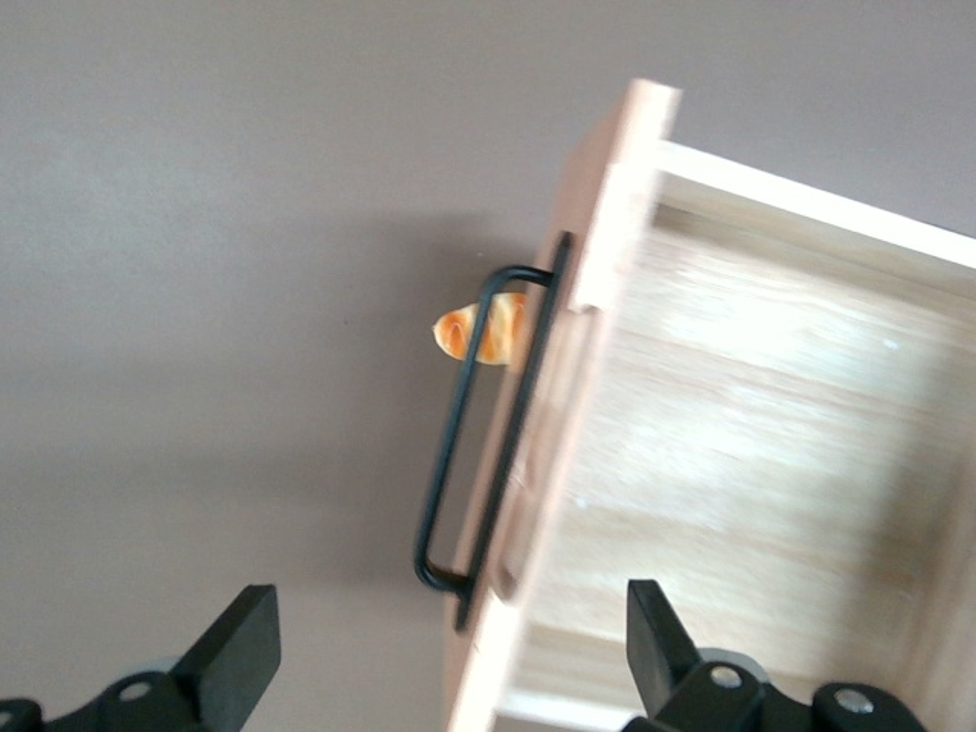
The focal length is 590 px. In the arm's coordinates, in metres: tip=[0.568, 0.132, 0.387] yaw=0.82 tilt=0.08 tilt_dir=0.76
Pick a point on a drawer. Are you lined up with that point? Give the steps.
Drawer: pixel (732, 459)
Spot straight below the gripper: (446, 428)
Offset right in the picture ~ 0.177 m
Offset up in the picture ~ -0.036 m
Picture right, in the arm's axes = (cos(yaw), sin(yaw)) = (cos(0.82), sin(0.82)) = (0.682, 0.731)
Picture up, in the arm's axes = (-sin(yaw), cos(yaw)) = (-0.731, 0.682)
Move = offset right * picture right + offset up * picture up = 0.177 * (0.682, 0.731) + (-0.036) * (-0.731, 0.682) = (0.147, 0.105) m
Goal = tip + move = (0.568, 0.132) + (0.147, 0.105) = (0.715, 0.237) m
Length of the move = sqrt(0.147**2 + 0.105**2) = 0.181 m
Lined up (within 0.02 m)? 0.181 >= 0.02, so no
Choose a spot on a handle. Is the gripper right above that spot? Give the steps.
Handle: pixel (459, 400)
Spot straight below the gripper: (446, 428)
Offset right in the picture ~ 0.007 m
Offset up in the picture ~ 0.015 m
Picture right, in the arm's axes = (cos(yaw), sin(yaw)) = (cos(0.82), sin(0.82)) = (0.682, 0.731)
Picture up, in the arm's axes = (-sin(yaw), cos(yaw)) = (-0.731, 0.682)
Move = offset right * picture right + offset up * picture up = 0.007 * (0.682, 0.731) + 0.015 * (-0.731, 0.682) = (-0.006, 0.015) m
Goal = tip + move = (0.568, 0.132) + (-0.006, 0.015) = (0.562, 0.147) m
Length of the move = sqrt((-0.006)**2 + 0.015**2) = 0.016 m
Lined up (within 0.02 m)? 0.016 < 0.02, so yes
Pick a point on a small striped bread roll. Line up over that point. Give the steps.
Small striped bread roll: pixel (500, 328)
Spot straight below the gripper: (446, 428)
Offset right in the picture ~ 0.048 m
Offset up in the picture ~ 0.032 m
Picture right, in the arm's axes = (cos(yaw), sin(yaw)) = (cos(0.82), sin(0.82)) = (0.682, 0.731)
Picture up, in the arm's axes = (-sin(yaw), cos(yaw)) = (-0.731, 0.682)
Move = offset right * picture right + offset up * picture up = 0.048 * (0.682, 0.731) + 0.032 * (-0.731, 0.682) = (0.009, 0.057) m
Goal = tip + move = (0.568, 0.132) + (0.009, 0.057) = (0.577, 0.189) m
Length of the move = sqrt(0.009**2 + 0.057**2) = 0.058 m
Lined up to begin with (within 0.02 m)? 0.058 >= 0.02, so no
